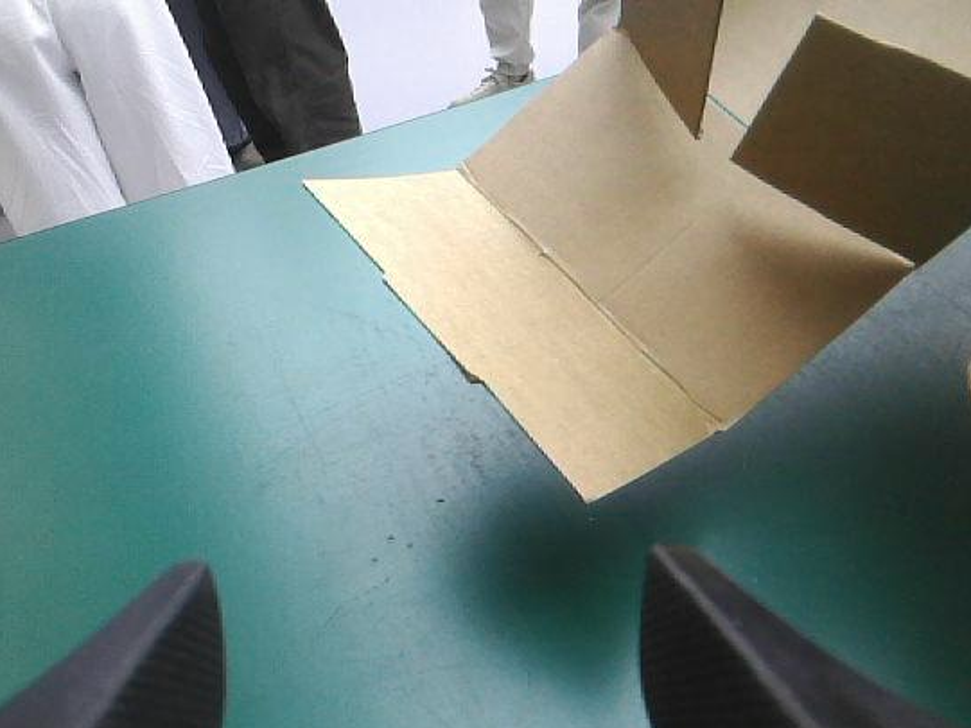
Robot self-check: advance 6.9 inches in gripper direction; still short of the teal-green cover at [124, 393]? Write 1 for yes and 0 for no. 1
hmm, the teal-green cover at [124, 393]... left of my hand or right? Easy: left.
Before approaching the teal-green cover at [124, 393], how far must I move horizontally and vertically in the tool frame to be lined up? Go 6.6 inches to the left and 4.5 inches down.
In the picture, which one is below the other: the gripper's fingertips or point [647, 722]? Point [647, 722] appears below the gripper's fingertips in the picture.
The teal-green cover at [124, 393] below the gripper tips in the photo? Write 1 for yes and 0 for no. 0.
